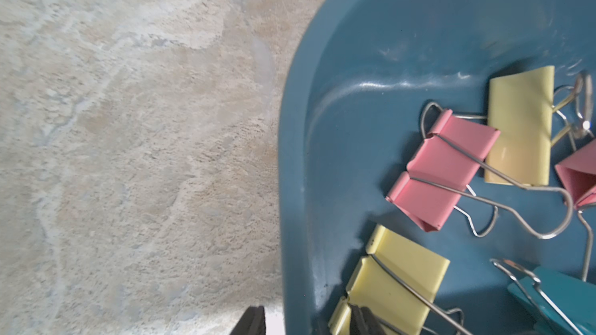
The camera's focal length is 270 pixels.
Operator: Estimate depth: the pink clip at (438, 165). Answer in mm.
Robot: About 123 mm
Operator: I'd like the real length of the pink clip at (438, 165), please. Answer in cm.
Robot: About 5.0 cm
